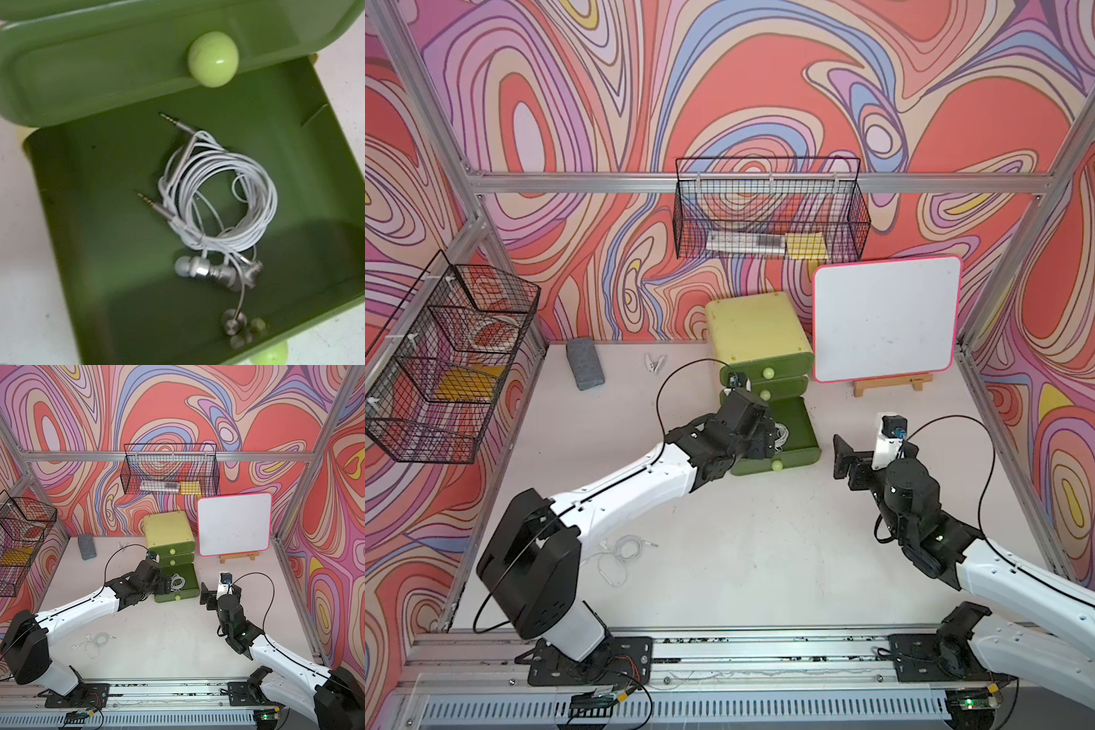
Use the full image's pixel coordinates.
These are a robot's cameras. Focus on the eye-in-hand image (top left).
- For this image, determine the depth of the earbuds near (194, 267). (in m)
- Approximately 0.252 metres.
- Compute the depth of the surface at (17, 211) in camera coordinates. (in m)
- Approximately 0.255 metres.
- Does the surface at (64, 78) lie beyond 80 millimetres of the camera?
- Yes.
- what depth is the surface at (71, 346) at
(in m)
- Approximately 0.237 metres.
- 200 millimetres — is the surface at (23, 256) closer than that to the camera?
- No.
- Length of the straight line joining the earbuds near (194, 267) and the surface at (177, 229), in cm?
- Approximately 2.7 centimetres.
